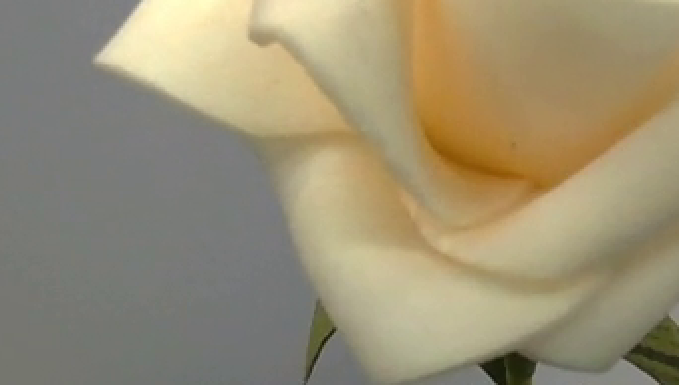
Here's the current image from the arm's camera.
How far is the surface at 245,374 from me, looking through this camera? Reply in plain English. The depth is 0.873 m.
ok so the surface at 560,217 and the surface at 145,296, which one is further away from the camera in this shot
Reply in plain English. Probably the surface at 145,296.
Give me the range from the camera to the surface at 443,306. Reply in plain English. About 0.089 m from the camera.
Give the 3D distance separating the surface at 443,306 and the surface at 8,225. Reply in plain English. Straight line: 0.729 m.
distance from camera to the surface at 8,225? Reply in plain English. Roughly 0.766 m.
